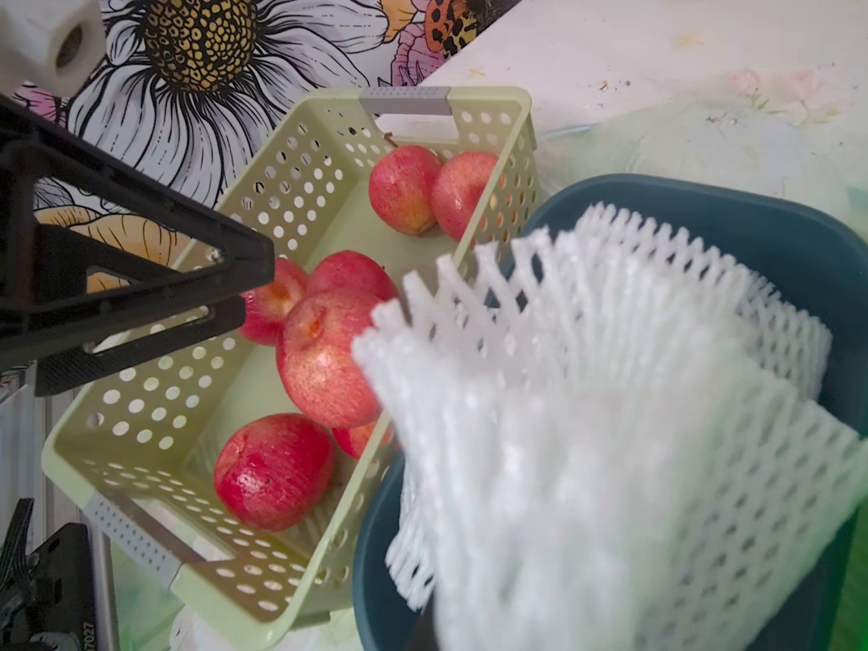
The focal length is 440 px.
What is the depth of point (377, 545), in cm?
19.1
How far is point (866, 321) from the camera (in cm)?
17.4
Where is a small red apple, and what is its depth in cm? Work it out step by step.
Pixel: (278, 462)
Edges: (238, 431), (313, 506)
Size in the image = √((313 − 238)² + (506 − 431)²) = 106 px
Real size ≈ 5.9 cm
Distance = focal length × real size ÷ size in the image = 440 × 5.9 ÷ 106 = 24.5 cm
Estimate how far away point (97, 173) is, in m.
0.13
